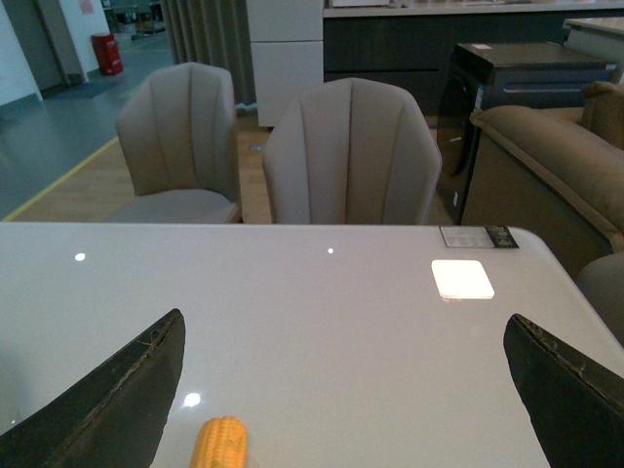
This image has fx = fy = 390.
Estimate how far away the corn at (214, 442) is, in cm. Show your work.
Real size ≈ 4.9 cm
Endpoints: (196, 442), (248, 442)
Apparent size = 248 - 196 = 52 px
Depth = focal length · real size / apparent size = 390 · 4.9 / 52 = 36.8 cm
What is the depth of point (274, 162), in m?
1.022
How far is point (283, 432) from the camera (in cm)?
43.1
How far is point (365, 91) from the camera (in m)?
1.012
